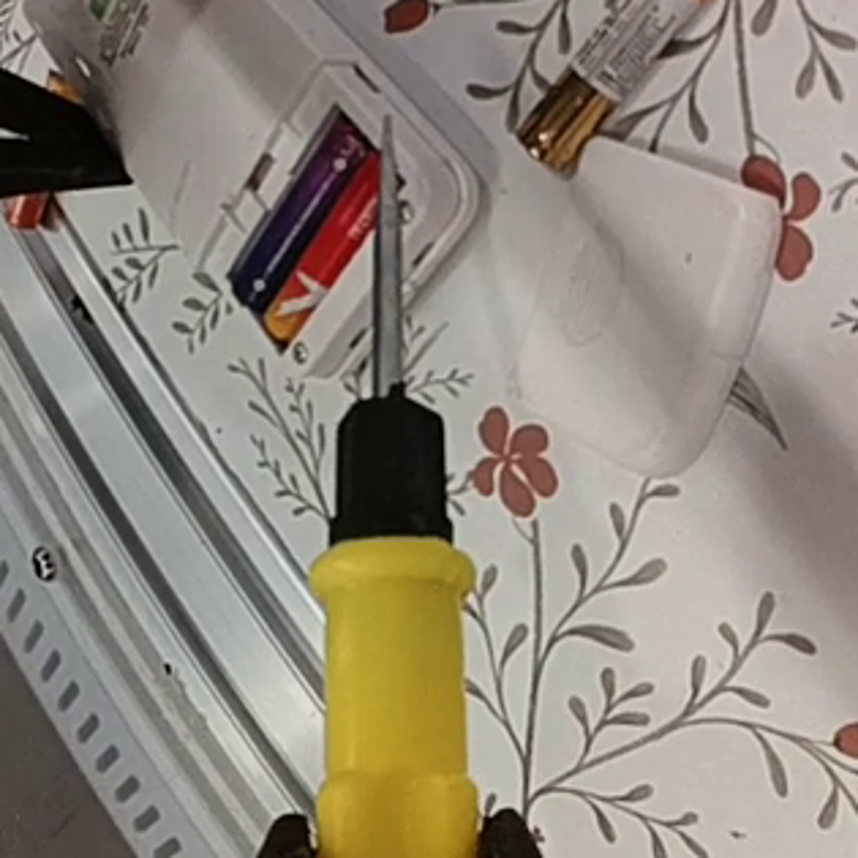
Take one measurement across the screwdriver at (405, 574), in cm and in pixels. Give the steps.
True size: about 1.7 cm
Endpoints: (311, 576), (472, 573)
Size in the image = sqrt((472 - 311)^2 + (576 - 573)^2) = 161 px
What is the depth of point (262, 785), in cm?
21.6
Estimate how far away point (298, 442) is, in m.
0.196
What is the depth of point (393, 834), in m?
0.082
